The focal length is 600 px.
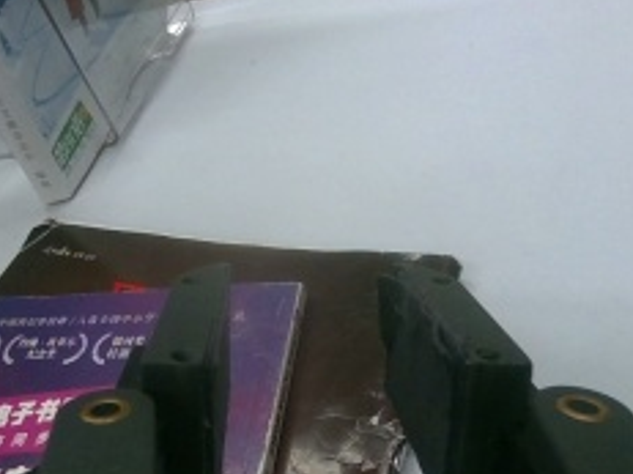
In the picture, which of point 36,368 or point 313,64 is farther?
point 313,64

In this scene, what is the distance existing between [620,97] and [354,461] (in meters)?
0.188

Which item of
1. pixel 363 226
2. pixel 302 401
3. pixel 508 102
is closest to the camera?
pixel 302 401

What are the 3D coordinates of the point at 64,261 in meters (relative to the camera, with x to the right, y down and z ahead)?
(-0.117, 0.011, 0.266)

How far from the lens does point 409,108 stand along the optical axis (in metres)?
0.291

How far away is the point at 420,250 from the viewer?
22.7 cm

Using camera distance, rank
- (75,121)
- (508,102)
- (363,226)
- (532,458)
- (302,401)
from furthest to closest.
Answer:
(75,121) > (508,102) > (363,226) > (302,401) > (532,458)

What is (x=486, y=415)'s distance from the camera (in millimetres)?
73

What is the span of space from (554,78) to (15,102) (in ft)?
0.808

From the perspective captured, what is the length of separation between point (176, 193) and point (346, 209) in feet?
0.298

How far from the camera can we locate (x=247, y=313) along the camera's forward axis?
0.207m

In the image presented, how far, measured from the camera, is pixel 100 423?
0.211 feet

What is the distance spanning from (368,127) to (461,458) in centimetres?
22.8

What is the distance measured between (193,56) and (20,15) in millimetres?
135

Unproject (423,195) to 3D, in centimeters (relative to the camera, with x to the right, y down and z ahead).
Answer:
(4.2, -1.6, 24.7)

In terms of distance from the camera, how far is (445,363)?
0.078 meters

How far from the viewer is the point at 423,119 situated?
0.928ft

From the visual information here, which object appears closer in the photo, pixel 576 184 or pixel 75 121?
pixel 576 184

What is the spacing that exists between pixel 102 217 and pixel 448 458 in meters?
0.252

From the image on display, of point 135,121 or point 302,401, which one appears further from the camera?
point 135,121

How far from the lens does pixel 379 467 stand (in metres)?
0.168

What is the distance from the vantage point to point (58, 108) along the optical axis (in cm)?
30.0

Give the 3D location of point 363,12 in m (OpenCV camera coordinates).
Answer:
(0.027, -0.135, 0.372)
